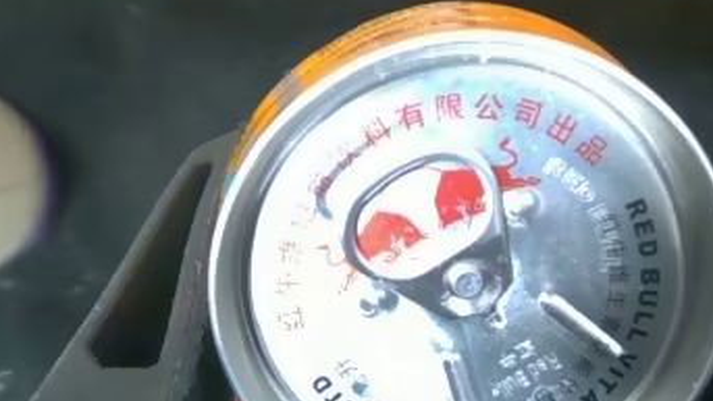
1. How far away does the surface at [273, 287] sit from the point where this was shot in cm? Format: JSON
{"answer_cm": 8.6}
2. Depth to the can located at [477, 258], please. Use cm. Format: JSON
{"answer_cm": 8.4}
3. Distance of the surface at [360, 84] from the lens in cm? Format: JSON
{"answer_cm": 8.1}
